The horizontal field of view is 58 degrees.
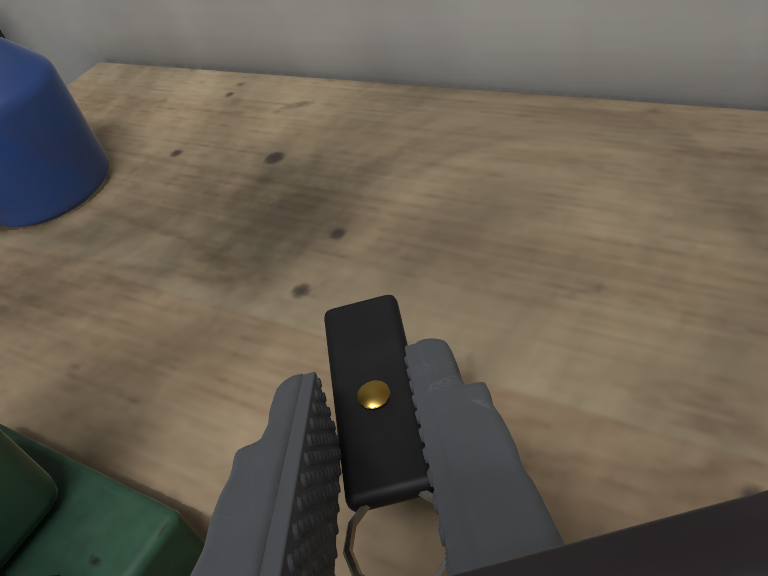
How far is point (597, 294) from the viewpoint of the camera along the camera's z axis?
0.896ft

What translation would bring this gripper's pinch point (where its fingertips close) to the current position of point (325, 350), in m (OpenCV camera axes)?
(-0.021, -0.004, 0.100)

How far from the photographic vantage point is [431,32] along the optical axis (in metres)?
0.39

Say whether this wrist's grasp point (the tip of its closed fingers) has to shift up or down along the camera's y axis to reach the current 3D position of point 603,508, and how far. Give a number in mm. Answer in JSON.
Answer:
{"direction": "down", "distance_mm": 39}

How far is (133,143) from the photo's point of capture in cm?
44.6

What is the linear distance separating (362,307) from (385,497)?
0.07 meters

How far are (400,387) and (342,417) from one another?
0.059ft

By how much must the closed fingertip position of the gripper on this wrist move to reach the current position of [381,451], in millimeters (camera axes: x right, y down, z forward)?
(3, 12, -7)

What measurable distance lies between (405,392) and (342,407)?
18mm

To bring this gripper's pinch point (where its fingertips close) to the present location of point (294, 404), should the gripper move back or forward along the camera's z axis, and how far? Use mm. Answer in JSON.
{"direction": "back", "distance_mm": 23}

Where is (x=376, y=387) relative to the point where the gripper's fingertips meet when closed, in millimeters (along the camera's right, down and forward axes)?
(1, -2, 4)

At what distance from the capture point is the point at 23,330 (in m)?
0.33

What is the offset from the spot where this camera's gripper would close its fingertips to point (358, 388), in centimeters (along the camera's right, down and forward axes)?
(-0.4, -0.1, 0.9)

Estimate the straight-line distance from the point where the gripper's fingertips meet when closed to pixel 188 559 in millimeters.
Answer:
90

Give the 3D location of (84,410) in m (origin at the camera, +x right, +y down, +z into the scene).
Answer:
(-0.126, 0.051, 0.288)

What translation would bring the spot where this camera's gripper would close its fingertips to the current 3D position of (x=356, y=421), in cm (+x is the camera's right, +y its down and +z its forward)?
(-0.4, 0.6, 0.1)

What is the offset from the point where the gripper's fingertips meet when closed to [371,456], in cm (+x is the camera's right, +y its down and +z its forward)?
(0.0, 1.4, -0.8)

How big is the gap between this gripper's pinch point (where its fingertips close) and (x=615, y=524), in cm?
8.8

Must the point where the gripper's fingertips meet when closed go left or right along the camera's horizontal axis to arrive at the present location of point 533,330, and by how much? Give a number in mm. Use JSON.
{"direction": "right", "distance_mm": 61}

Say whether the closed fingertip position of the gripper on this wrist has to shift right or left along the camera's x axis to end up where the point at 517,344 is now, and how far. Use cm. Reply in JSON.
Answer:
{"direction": "right", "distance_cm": 5.4}
